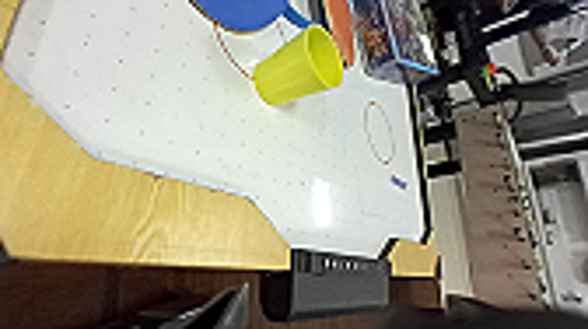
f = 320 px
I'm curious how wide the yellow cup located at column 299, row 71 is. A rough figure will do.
0.05 meters
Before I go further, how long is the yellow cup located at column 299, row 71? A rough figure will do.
0.10 meters
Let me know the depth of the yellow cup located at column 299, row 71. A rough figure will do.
0.33 meters
